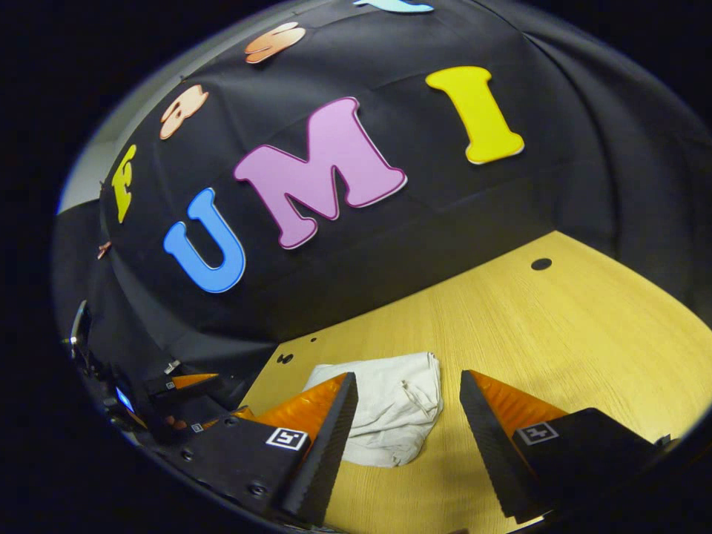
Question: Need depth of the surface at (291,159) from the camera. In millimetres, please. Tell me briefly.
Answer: The depth is 510 millimetres.

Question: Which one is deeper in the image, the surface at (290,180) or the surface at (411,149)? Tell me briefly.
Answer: The more distant is the surface at (290,180).

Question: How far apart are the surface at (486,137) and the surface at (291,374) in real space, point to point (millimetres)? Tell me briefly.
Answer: Roughly 950 millimetres.

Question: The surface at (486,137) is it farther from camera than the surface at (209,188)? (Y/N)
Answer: N

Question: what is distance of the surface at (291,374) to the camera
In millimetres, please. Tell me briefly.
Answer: Close to 684 millimetres.

